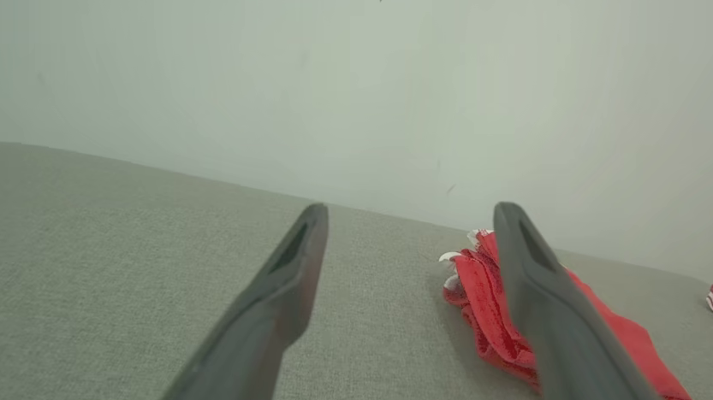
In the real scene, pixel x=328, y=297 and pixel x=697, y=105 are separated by 0.70m, point to point.
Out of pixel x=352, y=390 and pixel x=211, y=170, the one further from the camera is pixel x=211, y=170.
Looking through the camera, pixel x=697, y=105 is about 0.62m away.
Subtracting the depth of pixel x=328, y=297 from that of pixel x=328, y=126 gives 0.30m.
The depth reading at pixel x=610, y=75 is 0.60m.
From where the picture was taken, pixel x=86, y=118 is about 0.63m away.
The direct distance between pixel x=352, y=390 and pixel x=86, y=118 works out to 0.58m.
